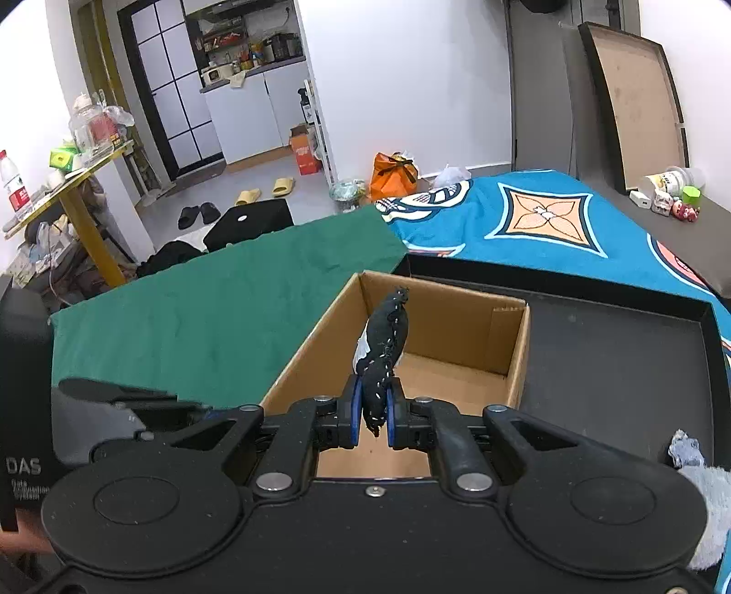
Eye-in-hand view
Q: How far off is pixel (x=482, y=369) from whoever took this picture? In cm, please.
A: 31 cm
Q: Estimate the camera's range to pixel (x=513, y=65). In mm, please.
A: 1227 mm
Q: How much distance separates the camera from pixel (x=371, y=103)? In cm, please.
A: 127 cm
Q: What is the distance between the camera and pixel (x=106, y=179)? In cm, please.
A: 118 cm
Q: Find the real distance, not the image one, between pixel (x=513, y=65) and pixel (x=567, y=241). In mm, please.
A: 1333 mm
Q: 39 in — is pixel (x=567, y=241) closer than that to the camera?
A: yes
